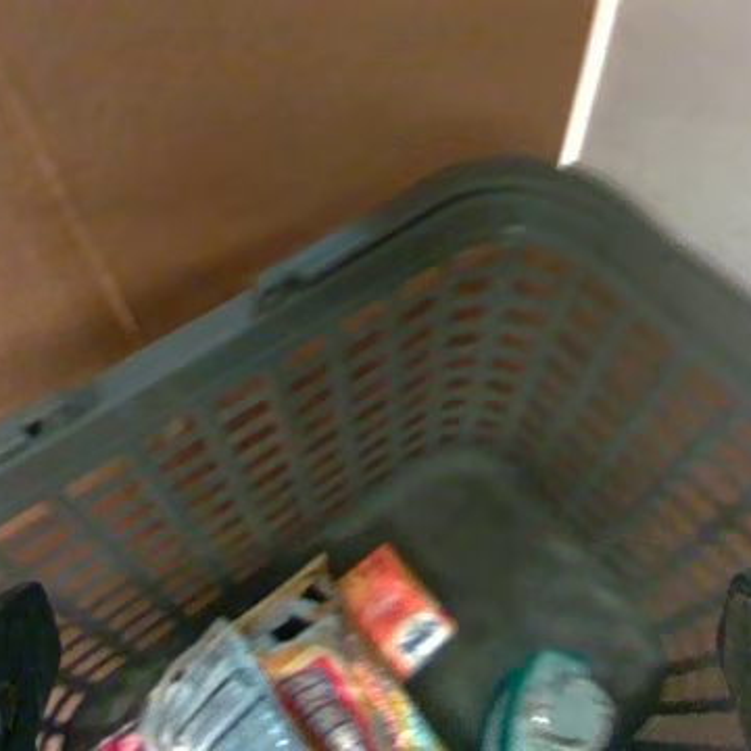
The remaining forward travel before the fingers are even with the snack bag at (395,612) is 259mm.
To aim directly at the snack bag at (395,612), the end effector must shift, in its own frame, down.
